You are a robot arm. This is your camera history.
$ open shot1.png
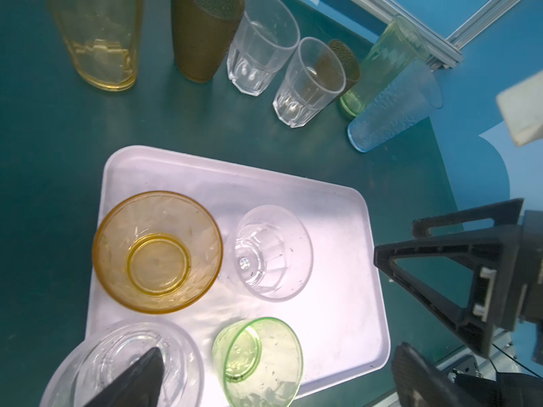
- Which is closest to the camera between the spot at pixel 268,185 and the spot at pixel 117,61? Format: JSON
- {"answer": "spot at pixel 117,61"}
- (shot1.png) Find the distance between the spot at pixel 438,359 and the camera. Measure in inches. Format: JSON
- {"answer_in": 15.3}
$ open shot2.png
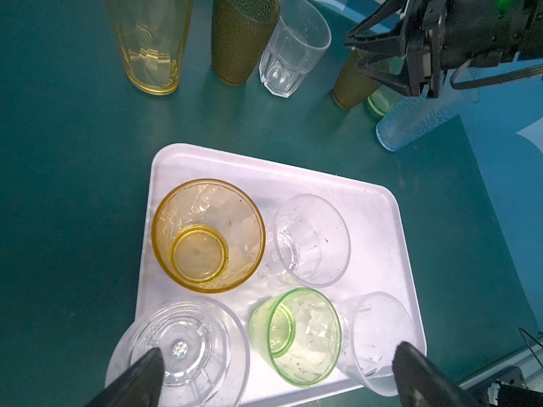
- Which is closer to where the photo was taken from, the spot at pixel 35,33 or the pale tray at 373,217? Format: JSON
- {"answer": "spot at pixel 35,33"}
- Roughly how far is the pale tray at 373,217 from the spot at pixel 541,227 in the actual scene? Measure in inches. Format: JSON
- {"answer_in": 18.9}
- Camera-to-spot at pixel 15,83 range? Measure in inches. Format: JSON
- {"answer_in": 9.3}
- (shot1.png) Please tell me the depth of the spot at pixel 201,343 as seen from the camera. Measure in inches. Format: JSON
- {"answer_in": 9.1}
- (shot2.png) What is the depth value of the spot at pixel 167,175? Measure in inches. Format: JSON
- {"answer_in": 10.2}
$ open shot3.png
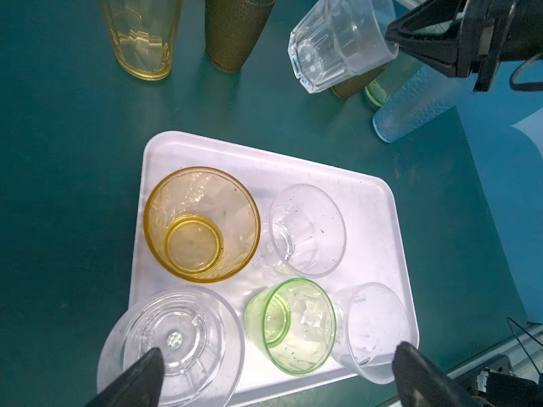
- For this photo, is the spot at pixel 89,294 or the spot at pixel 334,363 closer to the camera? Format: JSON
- {"answer": "spot at pixel 89,294"}
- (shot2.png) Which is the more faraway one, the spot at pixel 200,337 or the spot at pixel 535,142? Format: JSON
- {"answer": "spot at pixel 535,142"}
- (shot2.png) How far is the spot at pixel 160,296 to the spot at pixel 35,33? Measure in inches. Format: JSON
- {"answer_in": 11.4}
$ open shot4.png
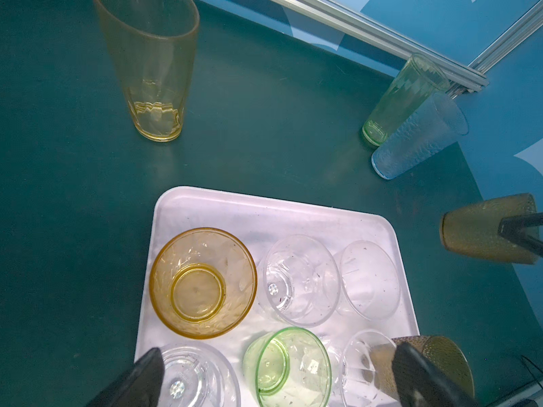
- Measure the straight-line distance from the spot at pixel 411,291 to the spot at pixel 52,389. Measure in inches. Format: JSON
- {"answer_in": 18.1}
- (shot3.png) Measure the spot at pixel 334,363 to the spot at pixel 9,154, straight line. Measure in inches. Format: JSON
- {"answer_in": 14.8}
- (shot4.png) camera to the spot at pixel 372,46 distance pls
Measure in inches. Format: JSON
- {"answer_in": 22.8}
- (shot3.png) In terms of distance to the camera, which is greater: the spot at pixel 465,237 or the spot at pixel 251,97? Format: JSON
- {"answer": "spot at pixel 465,237"}
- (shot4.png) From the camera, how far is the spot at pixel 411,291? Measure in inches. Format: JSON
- {"answer_in": 14.5}
